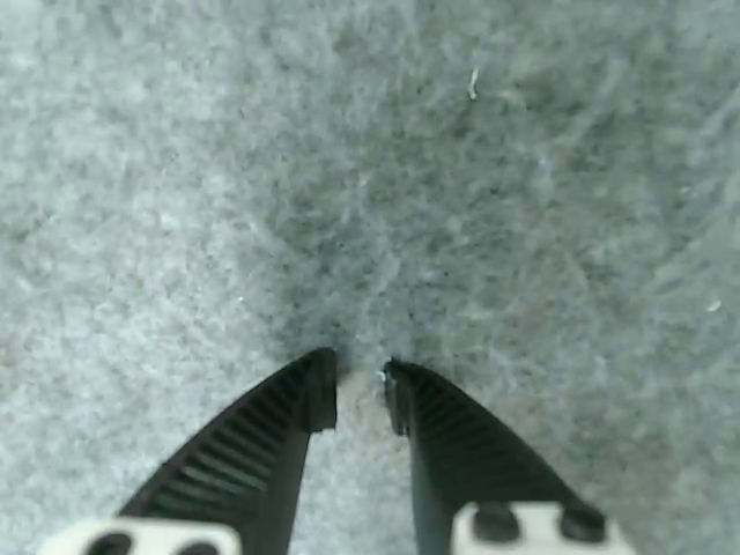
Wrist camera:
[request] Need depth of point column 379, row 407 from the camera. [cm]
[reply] About 15.9 centimetres from the camera.
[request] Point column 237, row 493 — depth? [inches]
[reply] Roughly 3.4 inches from the viewpoint.
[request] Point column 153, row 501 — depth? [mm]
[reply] The camera is 83 millimetres from point column 153, row 501.
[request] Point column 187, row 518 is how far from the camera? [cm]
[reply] Estimated at 8.0 centimetres.
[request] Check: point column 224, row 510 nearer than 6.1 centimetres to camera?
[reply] no
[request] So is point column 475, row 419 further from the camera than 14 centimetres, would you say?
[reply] no
